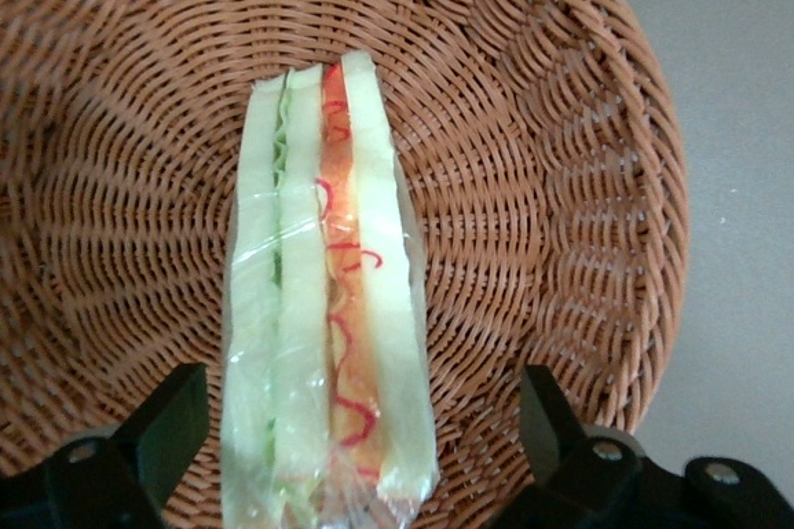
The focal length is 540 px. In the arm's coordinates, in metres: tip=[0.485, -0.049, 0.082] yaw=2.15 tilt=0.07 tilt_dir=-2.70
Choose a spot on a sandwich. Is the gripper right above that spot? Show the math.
Sandwich: pixel (326, 296)
Where the gripper would land: (368, 376)
Error right in the image: about -0.009 m
Error up in the image: about 0.031 m
Image right, in the arm's axes = (cos(yaw), sin(yaw)) = (cos(2.15), sin(2.15)) = (-0.547, 0.837)
Image up, in the arm's axes = (-sin(yaw), cos(yaw)) = (-0.837, -0.547)
Move = error right * image right + error up * image up = -0.009 * (-0.547, 0.837) + 0.031 * (-0.837, -0.547) = (-0.021, -0.024) m
Target = tip + move = (0.485, -0.049) + (-0.021, -0.024) = (0.464, -0.073) m
Length of the move = sqrt((-0.021)^2 + (-0.024)^2) = 0.032 m
Lined up (within 0.02 m)? 0.032 >= 0.02, so no
